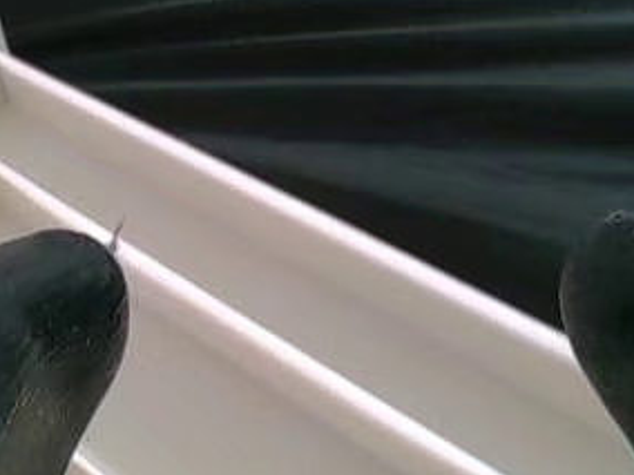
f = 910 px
I wonder if pixel x=353, y=369 is further away from the camera than pixel x=83, y=375. Reply YES or NO. Answer: YES
Of pixel x=188, y=208 and pixel x=121, y=61, which one is farther from the camera? Answer: pixel x=121, y=61
Which is farther out, pixel x=416, y=282 or pixel x=70, y=259? Answer: pixel x=416, y=282
